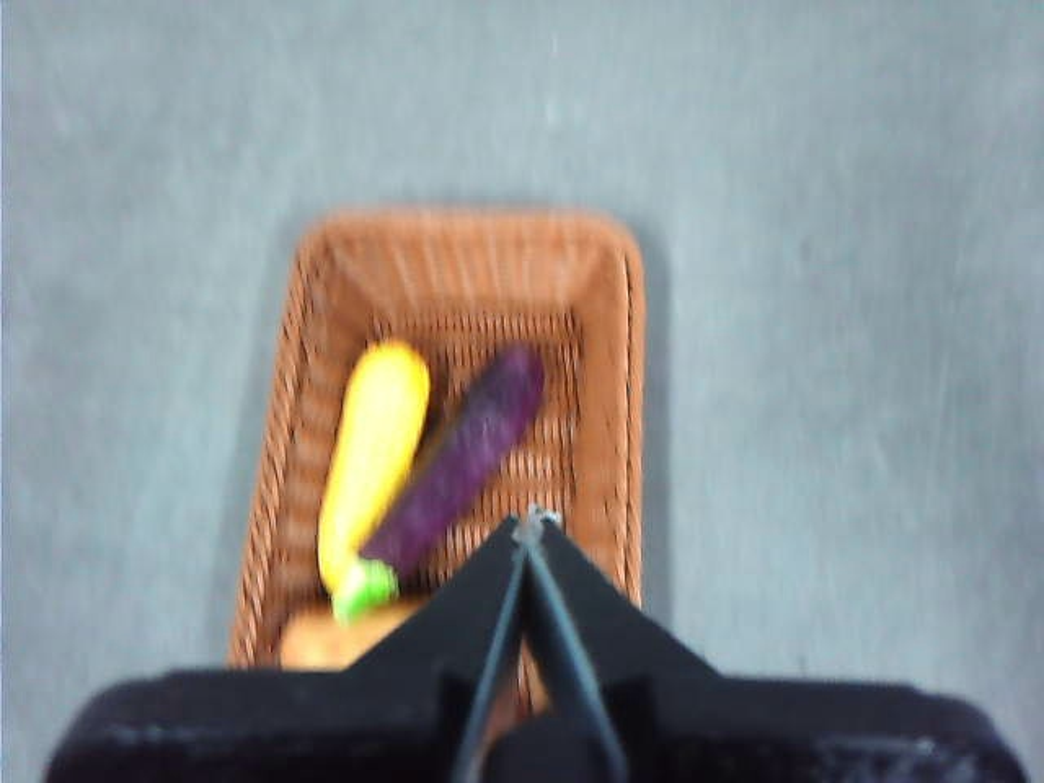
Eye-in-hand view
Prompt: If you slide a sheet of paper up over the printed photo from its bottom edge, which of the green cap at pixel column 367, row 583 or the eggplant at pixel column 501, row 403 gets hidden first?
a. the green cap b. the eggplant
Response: a.

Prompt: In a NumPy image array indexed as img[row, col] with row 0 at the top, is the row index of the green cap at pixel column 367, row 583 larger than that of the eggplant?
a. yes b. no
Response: a.

